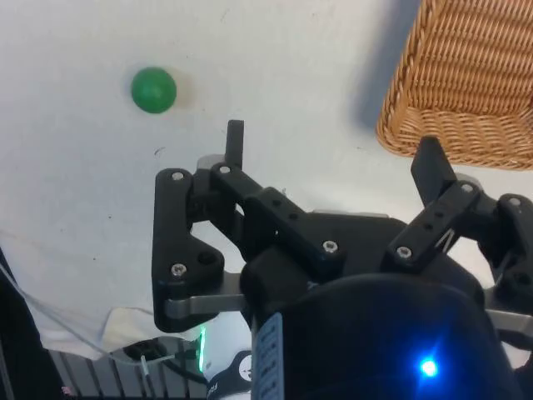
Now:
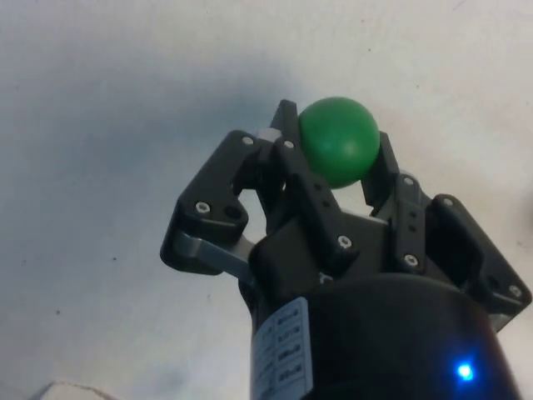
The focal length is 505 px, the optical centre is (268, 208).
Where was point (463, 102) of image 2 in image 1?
[260, 70]
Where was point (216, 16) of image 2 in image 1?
[94, 65]
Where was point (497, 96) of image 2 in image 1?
[279, 60]
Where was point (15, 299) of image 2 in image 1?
[67, 255]
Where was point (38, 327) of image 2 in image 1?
[88, 271]
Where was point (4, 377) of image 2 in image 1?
[83, 309]
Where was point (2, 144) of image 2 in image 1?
[21, 164]
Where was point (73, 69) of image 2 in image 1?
[37, 114]
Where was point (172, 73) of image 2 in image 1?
[87, 101]
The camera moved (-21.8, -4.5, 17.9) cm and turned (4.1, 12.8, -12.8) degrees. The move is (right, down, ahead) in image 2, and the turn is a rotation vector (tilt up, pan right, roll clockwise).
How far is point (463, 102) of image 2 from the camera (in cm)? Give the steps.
Same point in image 1: (260, 70)
Lens distortion: small
Corrected for the turn = (260, 70) rotated by (-4.1, -12.8, 12.8) degrees = (174, 94)
Disparity in x = 174 - 463 = -289 px
Pixels from centre = 174 - 268 = -94 px
Depth = (focal length * move right - pixels from centre * move ahead) / disparity = (505 * (-21.8) - (-94) * 17.9) / (-289) = (-11009 - (-1682.6)) / (-289) = -9326.4 / (-289) = 32.3 cm
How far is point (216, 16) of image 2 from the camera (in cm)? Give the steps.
Same point in image 1: (94, 65)
Lens distortion: small
Corrected for the turn = (94, 65) rotated by (-4.1, -12.8, 12.8) degrees = (-2, 40)
Disparity in x = -2 - 216 = -218 px
Pixels from centre = -2 - 268 = -270 px
Depth = (focal length * move right - pixels from centre * move ahead) / disparity = (505 * (-21.8) - (-270) * 17.9) / (-218) = (-11009 - (-4833)) / (-218) = -6176 / (-218) = 28.3 cm
